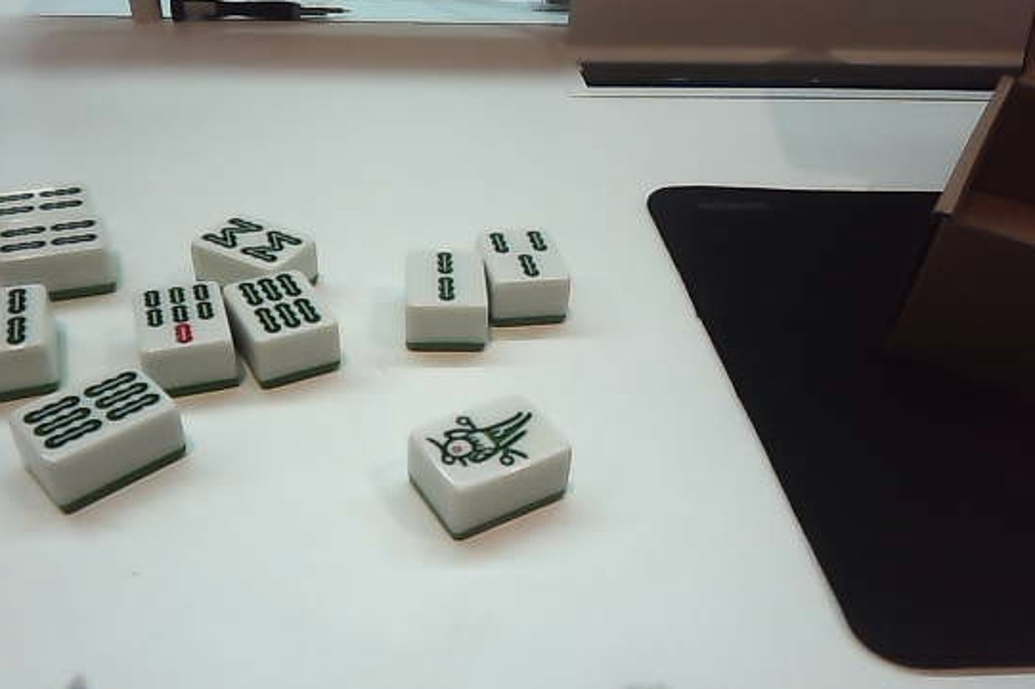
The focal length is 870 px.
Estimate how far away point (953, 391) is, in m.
0.333
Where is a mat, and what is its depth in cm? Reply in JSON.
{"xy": [844, 418], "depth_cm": 31.9}
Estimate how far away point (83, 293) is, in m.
0.372
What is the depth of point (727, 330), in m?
0.361
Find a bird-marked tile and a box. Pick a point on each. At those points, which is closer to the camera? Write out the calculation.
Bird-marked tile: pixel (490, 466), depth ≈ 26.6 cm
Box: pixel (978, 245), depth ≈ 31.0 cm
Comparison: 26.6 < 31.0
Closer: bird-marked tile
